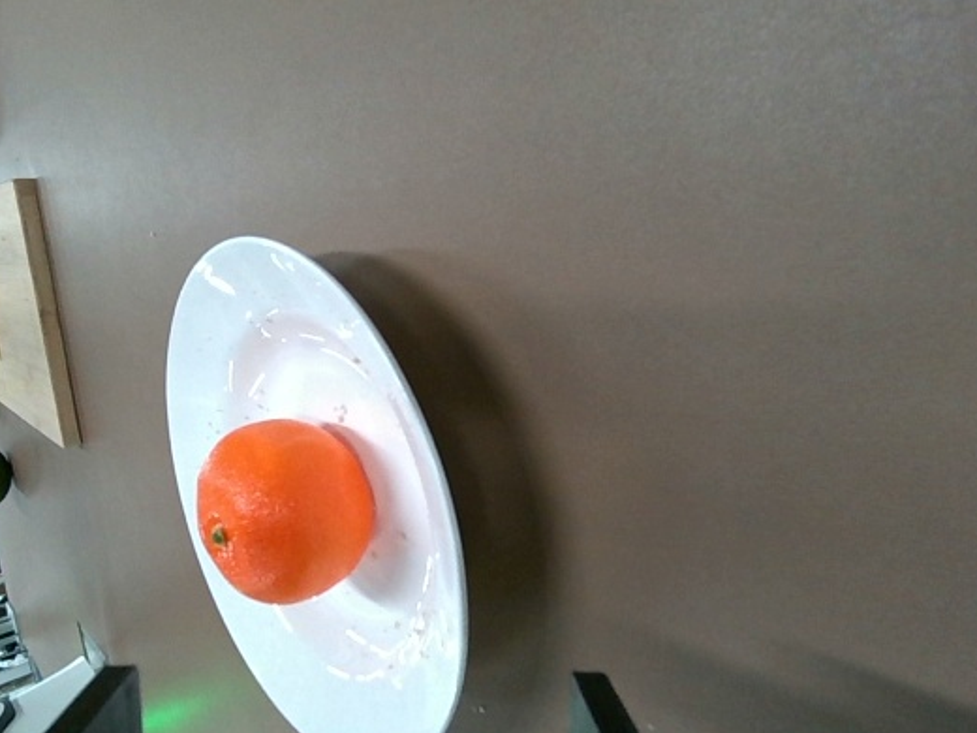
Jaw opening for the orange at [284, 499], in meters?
0.070
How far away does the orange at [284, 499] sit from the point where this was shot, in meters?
0.268
